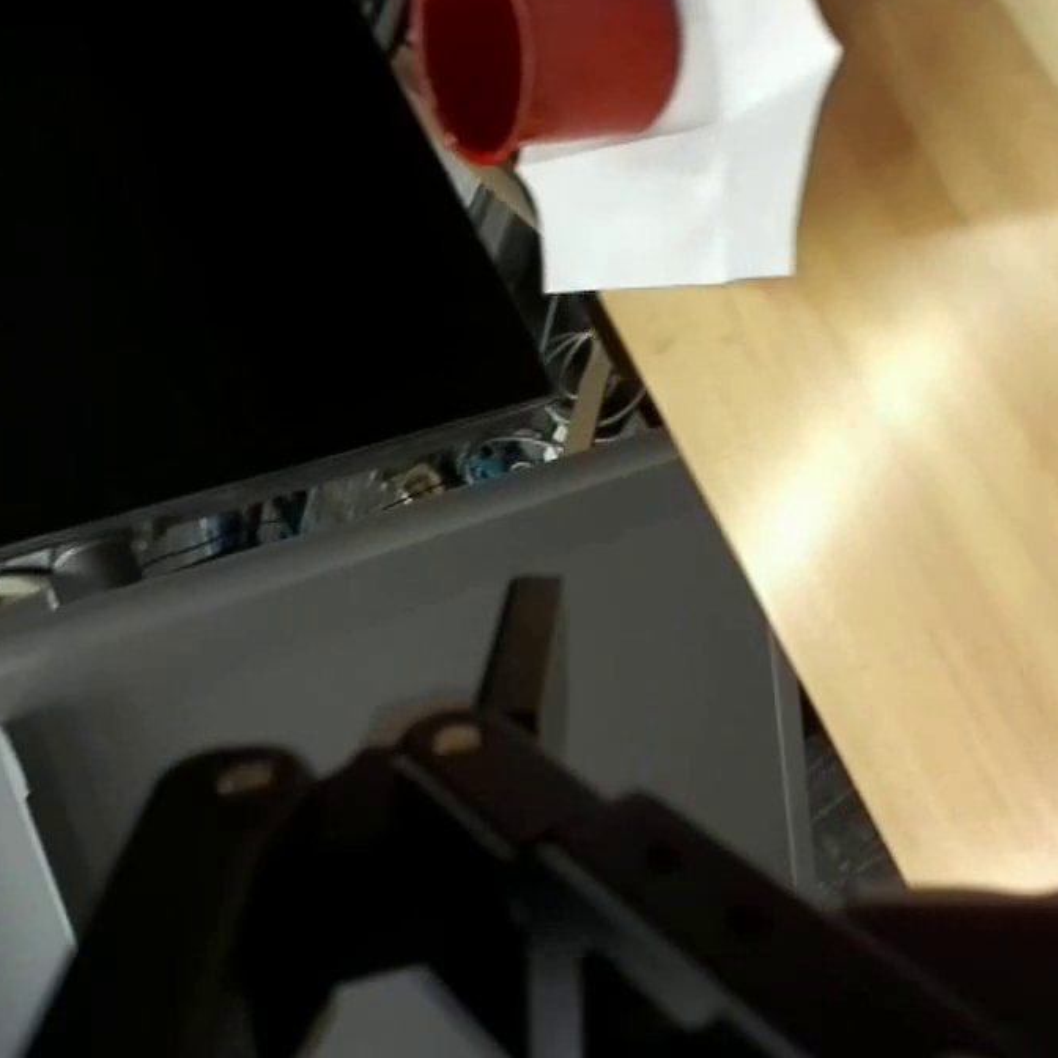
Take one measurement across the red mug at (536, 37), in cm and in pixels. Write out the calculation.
Physical span: about 11.5 cm
Edges: (416, 52), (676, 20)
Apparent span = sqrt((676 - 416)^2 + (52 - 20)^2) = 262 px
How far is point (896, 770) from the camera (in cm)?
50.6
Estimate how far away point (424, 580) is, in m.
1.387
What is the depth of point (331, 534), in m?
1.319
